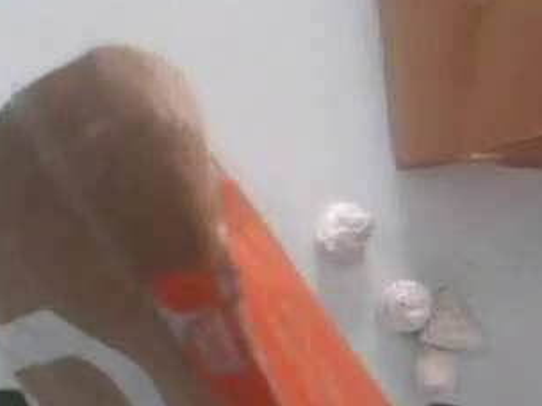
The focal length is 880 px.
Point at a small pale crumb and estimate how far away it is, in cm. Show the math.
Pixel: (407, 301)
Edge pixels: (378, 306), (430, 306)
Size in the image = 430 - 378 = 52 px
True size: about 1.7 cm
Depth = focal length * true size / size in the image = 880 * 1.7 / 52 = 28.8 cm
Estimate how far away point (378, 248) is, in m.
0.292
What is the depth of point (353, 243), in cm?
28.8
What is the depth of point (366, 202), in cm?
29.1
